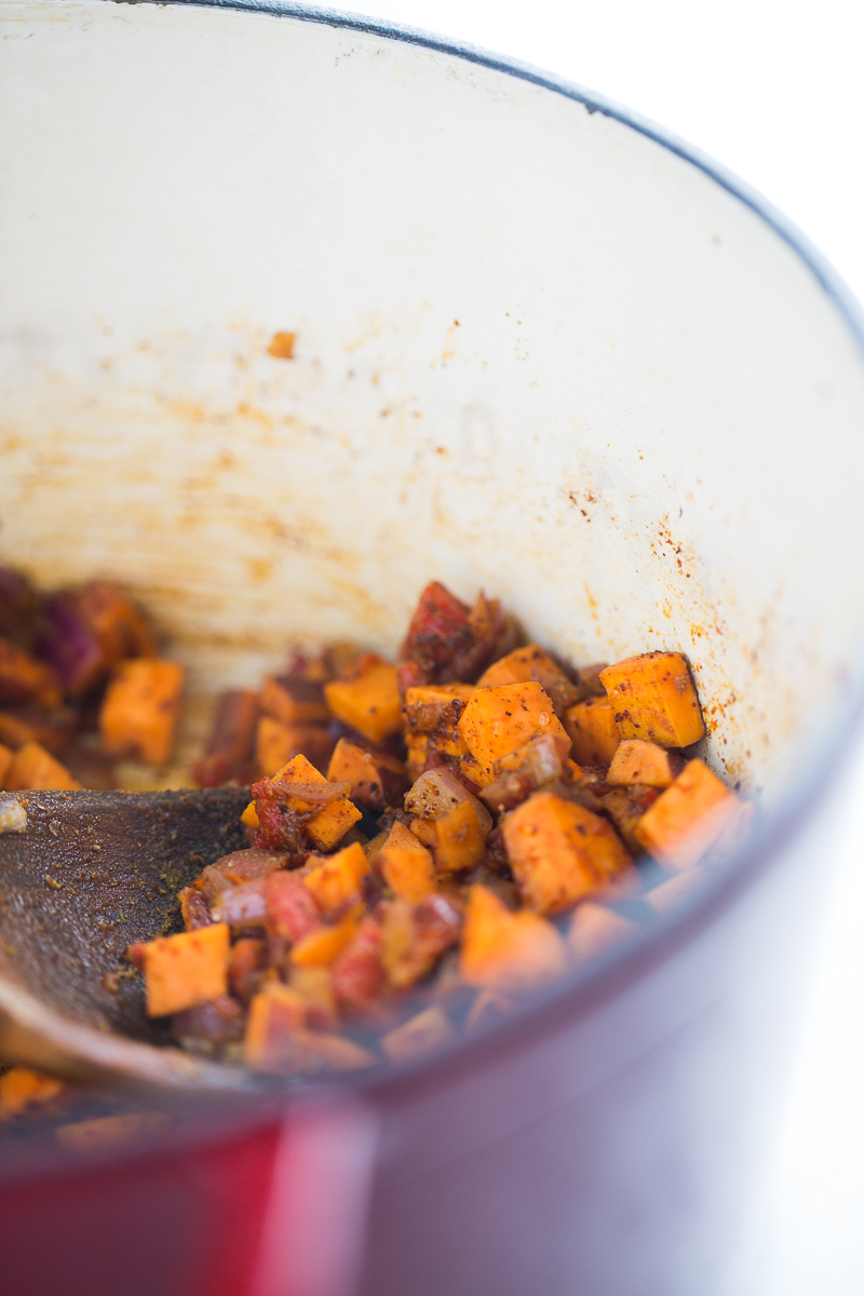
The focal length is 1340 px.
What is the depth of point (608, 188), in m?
0.215
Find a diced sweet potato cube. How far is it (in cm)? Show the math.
Pixel: (561, 851)
Endpoints: (502, 823), (619, 880)
Size in pixels = √((619 - 502)² + (880 - 823)²) = 130 px
Physical size ≈ 2.0 cm
Depth = focal length · physical size / size in pixels = 1340 · 2.0 / 130 = 20.6 cm
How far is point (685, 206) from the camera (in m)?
0.203
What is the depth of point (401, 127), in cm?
23.9
